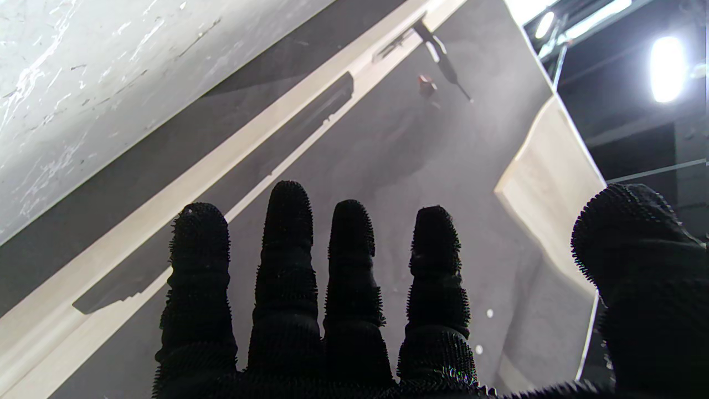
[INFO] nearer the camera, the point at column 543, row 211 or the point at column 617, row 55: the point at column 543, row 211
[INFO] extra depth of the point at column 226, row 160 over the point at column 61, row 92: 25 cm
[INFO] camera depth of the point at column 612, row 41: 279 cm
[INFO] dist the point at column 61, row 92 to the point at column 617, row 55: 394 cm
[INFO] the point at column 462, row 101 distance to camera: 81 cm
